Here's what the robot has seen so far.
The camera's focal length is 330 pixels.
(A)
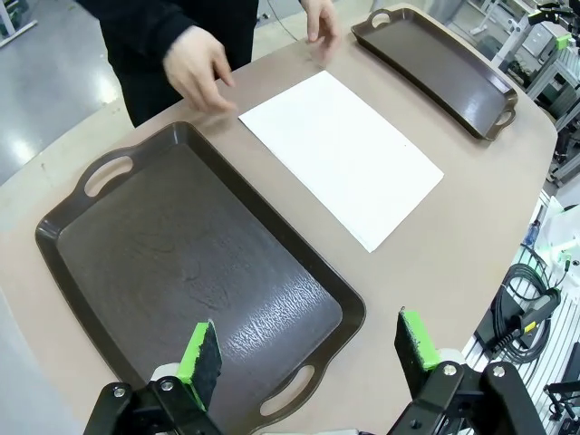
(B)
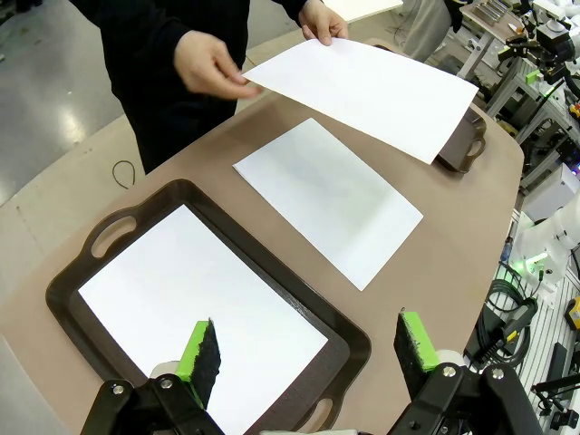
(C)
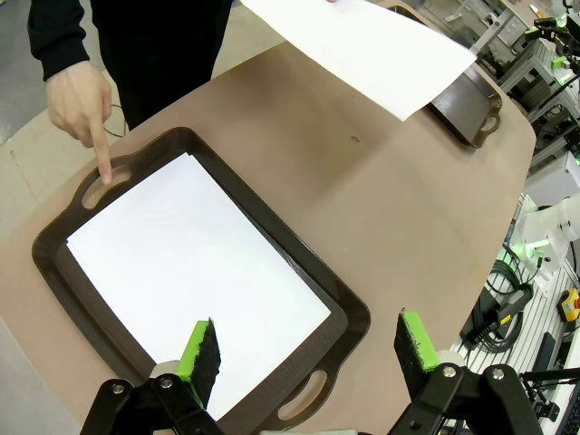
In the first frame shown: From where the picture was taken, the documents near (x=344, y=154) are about 20.0 inches away.
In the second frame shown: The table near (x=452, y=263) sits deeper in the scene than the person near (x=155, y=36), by 6.5 inches.
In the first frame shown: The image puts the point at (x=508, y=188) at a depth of 21.9 inches.
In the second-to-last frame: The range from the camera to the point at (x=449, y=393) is 3.1 inches.
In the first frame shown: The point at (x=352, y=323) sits 15.7 inches from the camera.
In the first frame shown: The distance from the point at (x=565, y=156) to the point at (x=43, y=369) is 107.2 inches.
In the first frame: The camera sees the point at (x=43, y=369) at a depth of 12.4 inches.
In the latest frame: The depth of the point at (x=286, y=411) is 15.0 inches.
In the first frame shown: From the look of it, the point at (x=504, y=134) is 24.3 inches from the camera.
